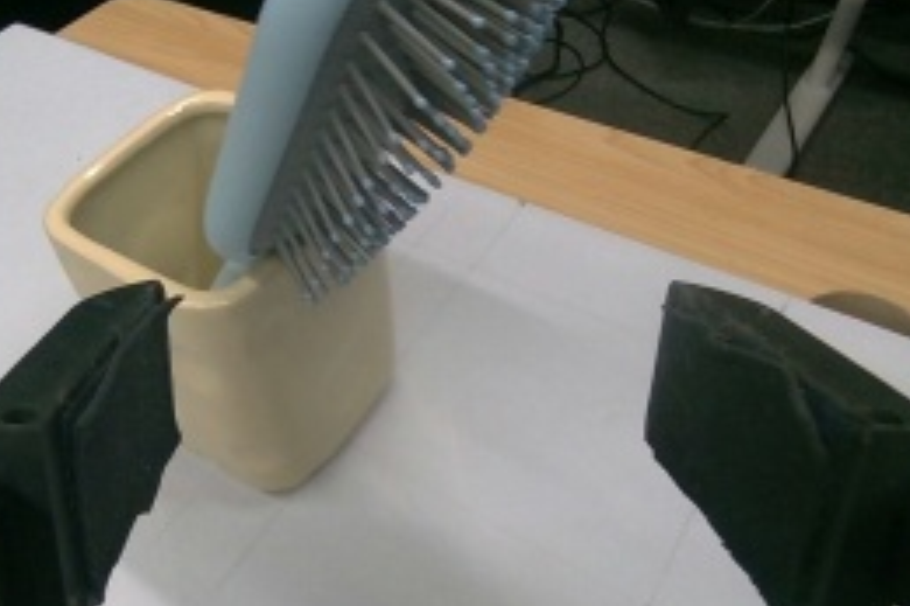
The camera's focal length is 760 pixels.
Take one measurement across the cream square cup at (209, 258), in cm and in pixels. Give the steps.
Actual span ≈ 12.3 cm
Opposite edges: (119, 145), (349, 432)
Span in the image = √((349 - 119)² + (432 - 145)²) = 368 px
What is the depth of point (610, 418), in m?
0.281
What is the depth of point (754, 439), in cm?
8.1
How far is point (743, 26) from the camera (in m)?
1.577
